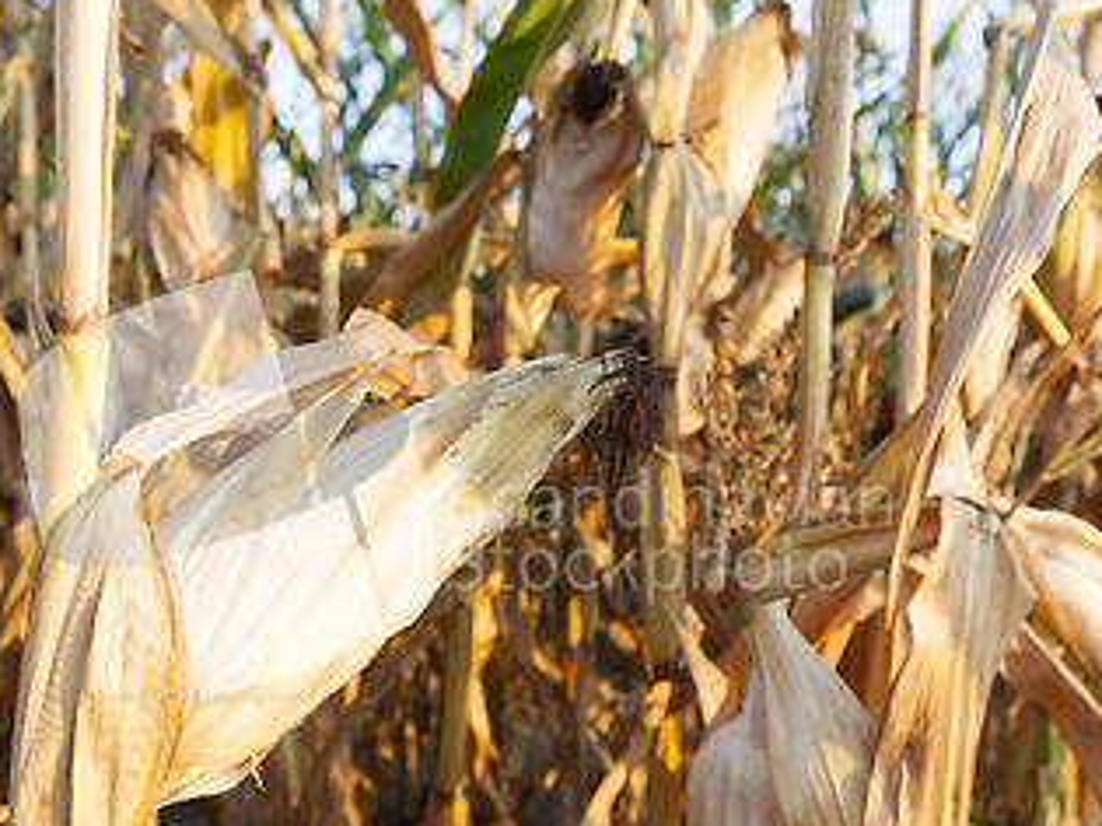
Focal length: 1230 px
Query: Give an estimate of the overall length of the dark corn silk tuft at (620, 421). Measure in inches. Number only.
Result: 2.2
Query: Any idea how wide the dark corn silk tuft at (620, 421) is, in inches? Number only.
Result: 1.0
Query: Find the depth of the dark corn silk tuft at (620, 421). Measure in inches. Number only.
Result: 19.2
